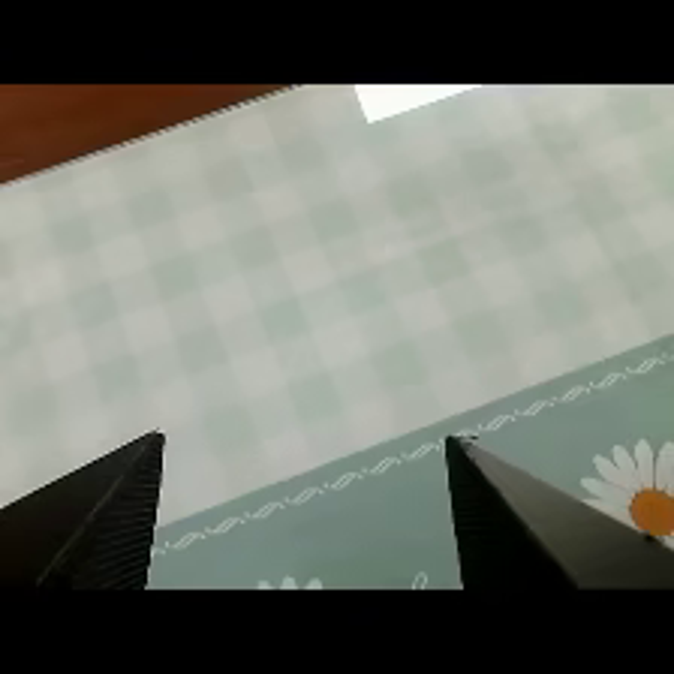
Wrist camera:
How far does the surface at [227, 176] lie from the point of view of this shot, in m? It's roughly 0.681 meters from the lens.
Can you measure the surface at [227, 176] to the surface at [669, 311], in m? 0.415 meters
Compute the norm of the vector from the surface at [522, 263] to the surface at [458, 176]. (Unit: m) Looks like 0.102 meters.
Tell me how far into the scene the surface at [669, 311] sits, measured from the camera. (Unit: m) I'd estimate 0.628 meters.
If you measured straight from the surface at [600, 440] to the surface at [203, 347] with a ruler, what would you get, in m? 0.344 meters or so.
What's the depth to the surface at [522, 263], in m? About 0.645 meters from the camera.
